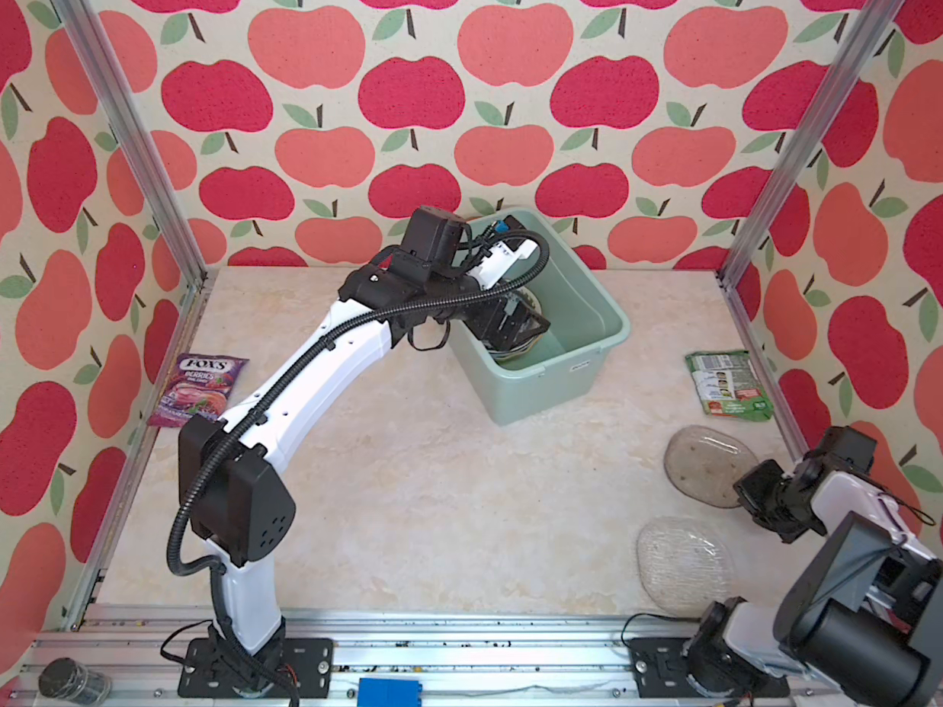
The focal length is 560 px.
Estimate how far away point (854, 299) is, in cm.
90.4
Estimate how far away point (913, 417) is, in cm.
78.8
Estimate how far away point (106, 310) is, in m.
0.93
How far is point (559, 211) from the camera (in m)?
1.16
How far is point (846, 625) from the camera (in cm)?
43.8
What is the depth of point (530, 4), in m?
0.87
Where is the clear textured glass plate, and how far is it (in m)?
(655, 551), 0.854 m
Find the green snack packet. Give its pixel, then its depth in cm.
(745, 396), 102.1 cm
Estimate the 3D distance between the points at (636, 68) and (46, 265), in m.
0.97
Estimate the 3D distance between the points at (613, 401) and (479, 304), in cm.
46.6
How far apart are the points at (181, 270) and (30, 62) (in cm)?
52.8
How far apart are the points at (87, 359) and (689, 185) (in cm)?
113.7
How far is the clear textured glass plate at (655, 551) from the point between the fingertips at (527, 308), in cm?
43.4
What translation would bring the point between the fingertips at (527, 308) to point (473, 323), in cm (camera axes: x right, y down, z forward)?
-7.9, 2.1, -6.2
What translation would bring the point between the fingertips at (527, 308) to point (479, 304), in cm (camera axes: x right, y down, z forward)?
-7.3, -0.2, -8.1
